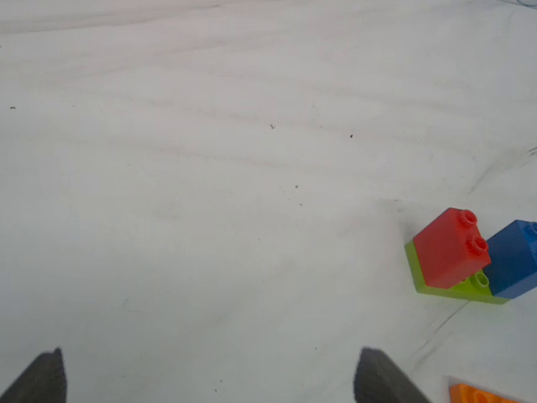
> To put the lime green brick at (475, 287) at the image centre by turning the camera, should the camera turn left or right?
right
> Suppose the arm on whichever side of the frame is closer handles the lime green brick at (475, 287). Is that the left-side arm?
no
